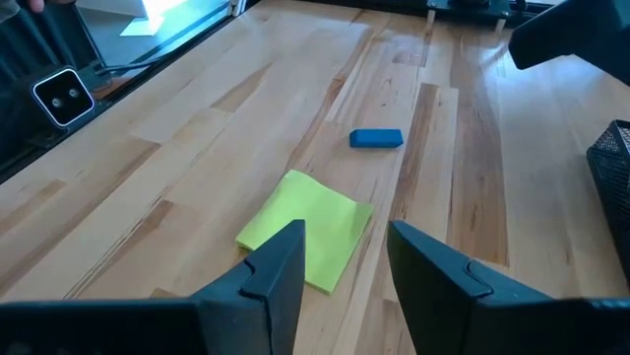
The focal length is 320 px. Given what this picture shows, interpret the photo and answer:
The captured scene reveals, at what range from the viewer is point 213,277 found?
20.8 centimetres

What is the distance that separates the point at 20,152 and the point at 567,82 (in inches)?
23.09

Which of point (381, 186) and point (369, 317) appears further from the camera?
point (381, 186)

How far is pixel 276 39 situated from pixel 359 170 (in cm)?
28.0

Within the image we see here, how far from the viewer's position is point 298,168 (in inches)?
10.99

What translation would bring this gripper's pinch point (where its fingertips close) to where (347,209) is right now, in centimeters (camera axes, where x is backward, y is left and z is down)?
(-13.3, -1.0, 0.5)

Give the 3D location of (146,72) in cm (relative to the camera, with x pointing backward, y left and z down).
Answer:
(-38.9, 21.4, -12.9)

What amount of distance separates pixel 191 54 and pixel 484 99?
370 mm

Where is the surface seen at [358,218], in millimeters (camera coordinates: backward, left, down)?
(-238, -28, 30)

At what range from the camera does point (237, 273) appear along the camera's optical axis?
68 millimetres

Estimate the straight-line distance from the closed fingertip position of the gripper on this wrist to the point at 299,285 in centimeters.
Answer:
2.8

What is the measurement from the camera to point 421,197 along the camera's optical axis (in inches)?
10.14

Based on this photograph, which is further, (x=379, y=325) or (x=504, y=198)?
(x=504, y=198)

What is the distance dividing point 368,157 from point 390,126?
0.052 meters

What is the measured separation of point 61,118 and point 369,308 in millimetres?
315

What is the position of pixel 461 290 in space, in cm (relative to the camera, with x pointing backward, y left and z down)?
(-6.2, -2.7, 2.2)

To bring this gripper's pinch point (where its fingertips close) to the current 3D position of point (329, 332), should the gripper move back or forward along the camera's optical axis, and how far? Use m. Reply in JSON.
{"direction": "forward", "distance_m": 0.076}

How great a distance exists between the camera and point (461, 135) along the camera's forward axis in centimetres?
31.3

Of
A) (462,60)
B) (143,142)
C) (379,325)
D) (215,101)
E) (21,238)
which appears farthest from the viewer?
(462,60)

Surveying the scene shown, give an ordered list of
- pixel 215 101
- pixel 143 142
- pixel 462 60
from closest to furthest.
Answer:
pixel 143 142 → pixel 215 101 → pixel 462 60

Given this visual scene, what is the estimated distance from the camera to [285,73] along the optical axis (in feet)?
1.285

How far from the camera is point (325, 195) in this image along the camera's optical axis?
0.810ft

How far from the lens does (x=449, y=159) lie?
0.289m

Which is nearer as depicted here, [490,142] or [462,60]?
[490,142]

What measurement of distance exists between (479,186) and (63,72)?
384 mm

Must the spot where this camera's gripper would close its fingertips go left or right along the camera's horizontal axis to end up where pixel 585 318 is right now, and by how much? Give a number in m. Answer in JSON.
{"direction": "right", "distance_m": 0.020}

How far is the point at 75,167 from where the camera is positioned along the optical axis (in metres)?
0.276
